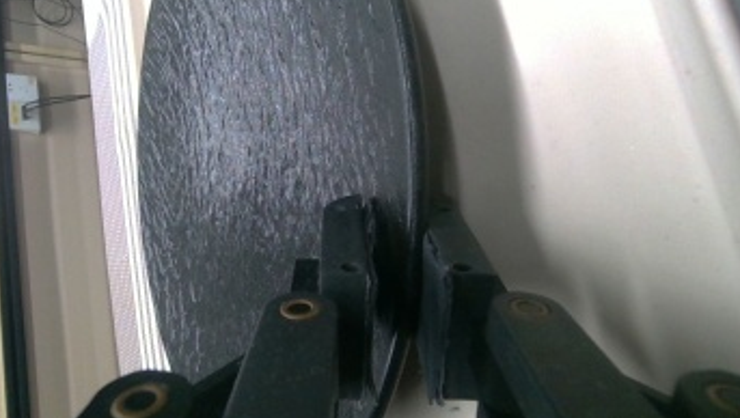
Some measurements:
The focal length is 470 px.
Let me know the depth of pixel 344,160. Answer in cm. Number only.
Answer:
12.5
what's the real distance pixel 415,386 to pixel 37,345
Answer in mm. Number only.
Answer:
1442
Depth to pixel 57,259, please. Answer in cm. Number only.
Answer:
127.7
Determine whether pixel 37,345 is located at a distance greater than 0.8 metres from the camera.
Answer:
Yes
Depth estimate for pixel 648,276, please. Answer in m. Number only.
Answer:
0.081
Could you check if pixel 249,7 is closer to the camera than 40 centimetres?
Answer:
Yes
